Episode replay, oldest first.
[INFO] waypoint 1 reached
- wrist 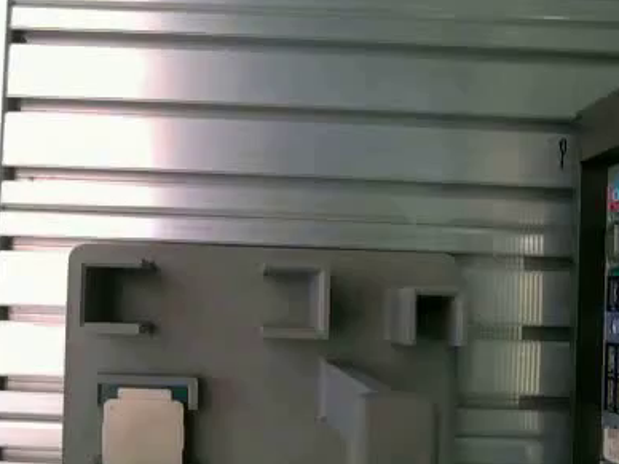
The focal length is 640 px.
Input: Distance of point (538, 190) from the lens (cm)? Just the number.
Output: 38.2
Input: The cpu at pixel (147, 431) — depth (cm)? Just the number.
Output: 32.0
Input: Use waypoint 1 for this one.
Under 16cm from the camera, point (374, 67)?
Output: no
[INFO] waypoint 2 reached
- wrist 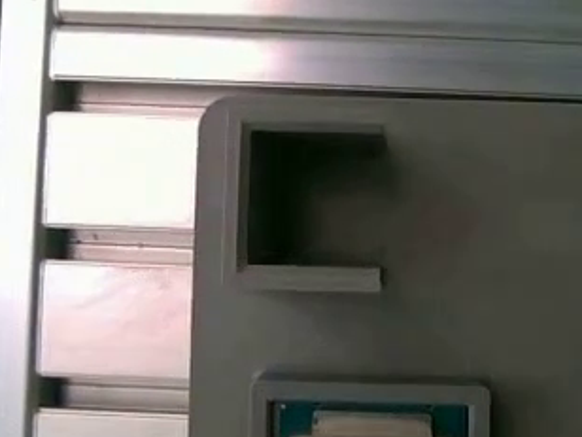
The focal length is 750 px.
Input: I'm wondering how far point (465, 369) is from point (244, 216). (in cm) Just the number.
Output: 7.4
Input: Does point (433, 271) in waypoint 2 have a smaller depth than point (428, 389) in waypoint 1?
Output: yes
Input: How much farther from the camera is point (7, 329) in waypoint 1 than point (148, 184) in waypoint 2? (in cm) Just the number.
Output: 13.3
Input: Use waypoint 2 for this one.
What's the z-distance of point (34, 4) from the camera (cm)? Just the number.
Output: 20.9
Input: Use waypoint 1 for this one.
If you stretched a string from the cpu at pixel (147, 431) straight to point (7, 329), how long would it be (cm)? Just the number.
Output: 10.2
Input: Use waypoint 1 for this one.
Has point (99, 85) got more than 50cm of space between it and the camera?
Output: no
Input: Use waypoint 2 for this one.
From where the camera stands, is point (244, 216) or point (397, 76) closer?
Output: point (244, 216)
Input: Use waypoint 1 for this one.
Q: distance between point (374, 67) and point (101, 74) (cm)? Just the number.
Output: 15.7
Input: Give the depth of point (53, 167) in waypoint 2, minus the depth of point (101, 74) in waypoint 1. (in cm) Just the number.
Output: -15.2
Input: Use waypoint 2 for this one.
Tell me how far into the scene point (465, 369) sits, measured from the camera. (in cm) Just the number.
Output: 19.0
